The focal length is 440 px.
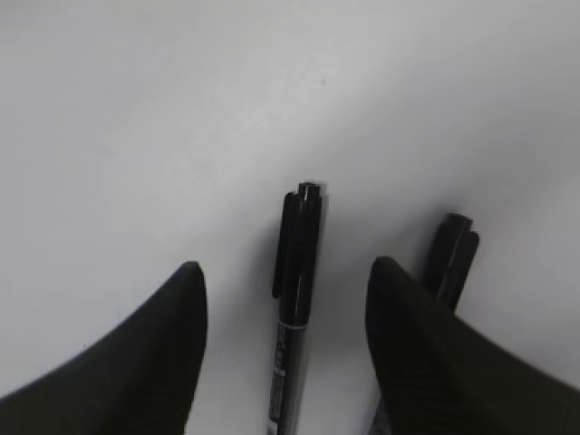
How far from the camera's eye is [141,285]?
172mm

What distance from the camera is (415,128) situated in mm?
149

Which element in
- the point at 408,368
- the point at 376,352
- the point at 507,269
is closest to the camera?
the point at 408,368

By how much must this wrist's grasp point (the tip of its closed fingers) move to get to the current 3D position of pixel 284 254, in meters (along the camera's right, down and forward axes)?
(-0.002, -0.006, 0.036)

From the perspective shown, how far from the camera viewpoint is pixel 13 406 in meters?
0.061

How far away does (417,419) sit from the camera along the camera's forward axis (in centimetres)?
8.3

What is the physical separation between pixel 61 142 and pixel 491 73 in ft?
0.504

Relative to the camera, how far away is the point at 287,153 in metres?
0.157

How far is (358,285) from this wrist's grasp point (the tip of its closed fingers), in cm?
4.6

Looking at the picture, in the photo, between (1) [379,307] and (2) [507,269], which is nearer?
(1) [379,307]

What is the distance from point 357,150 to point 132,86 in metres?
0.084

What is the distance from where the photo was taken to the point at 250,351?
0.169 metres

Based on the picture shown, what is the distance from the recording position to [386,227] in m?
0.155

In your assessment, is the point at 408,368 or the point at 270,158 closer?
the point at 408,368

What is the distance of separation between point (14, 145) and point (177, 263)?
7.7 centimetres

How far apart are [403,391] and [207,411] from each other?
110 mm

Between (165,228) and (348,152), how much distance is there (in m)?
0.074

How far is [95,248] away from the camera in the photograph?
0.567 ft

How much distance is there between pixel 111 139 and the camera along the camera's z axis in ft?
0.543

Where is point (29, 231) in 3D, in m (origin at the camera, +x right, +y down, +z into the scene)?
(-0.102, 0.012, 0.175)

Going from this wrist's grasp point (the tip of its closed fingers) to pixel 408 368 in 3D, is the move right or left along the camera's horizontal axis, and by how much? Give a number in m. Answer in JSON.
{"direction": "right", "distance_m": 0.024}

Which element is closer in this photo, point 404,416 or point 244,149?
point 404,416

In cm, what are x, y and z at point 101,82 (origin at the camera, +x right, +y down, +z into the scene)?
(-6.9, -4.3, 16.3)

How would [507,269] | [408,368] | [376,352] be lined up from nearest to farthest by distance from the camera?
[408,368] < [376,352] < [507,269]

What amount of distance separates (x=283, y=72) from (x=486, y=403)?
0.120 meters

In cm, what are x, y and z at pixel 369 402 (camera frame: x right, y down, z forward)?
(2.9, 7.5, 16.5)

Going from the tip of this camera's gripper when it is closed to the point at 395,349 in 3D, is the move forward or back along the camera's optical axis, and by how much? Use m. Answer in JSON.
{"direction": "back", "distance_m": 0.025}
